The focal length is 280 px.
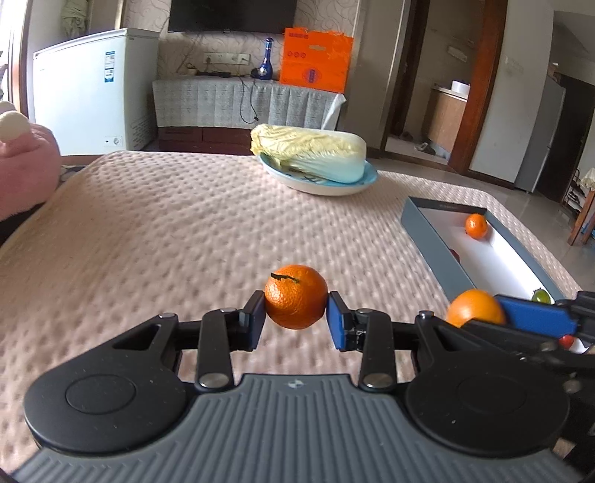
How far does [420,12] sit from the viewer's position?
230.0 cm

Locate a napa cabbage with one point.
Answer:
(308, 154)

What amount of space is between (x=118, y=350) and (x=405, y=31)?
237.5 cm

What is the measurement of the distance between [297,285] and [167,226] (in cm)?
22.6

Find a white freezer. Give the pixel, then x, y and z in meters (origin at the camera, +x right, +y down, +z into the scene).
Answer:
(93,88), at (-1.224, -0.870, 1.159)

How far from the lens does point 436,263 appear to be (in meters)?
0.294

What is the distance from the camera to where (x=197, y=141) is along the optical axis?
1675 mm

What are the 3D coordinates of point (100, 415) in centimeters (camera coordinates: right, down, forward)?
(-4.3, 4.0, 3.9)

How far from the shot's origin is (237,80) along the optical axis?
1.497 meters

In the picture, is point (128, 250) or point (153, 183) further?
point (153, 183)

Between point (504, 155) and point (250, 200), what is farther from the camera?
point (504, 155)

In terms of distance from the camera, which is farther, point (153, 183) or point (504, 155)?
point (504, 155)

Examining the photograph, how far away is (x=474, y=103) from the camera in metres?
2.033

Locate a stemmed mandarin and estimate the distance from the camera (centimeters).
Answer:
(296, 302), 13.8 centimeters

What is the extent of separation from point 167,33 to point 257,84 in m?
0.958

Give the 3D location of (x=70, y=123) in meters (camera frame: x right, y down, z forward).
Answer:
(-1.466, -0.717, 1.243)

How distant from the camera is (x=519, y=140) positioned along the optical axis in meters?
2.134

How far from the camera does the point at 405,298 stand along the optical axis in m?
0.264

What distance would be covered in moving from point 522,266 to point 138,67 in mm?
2003

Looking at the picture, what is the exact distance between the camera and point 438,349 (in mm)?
67
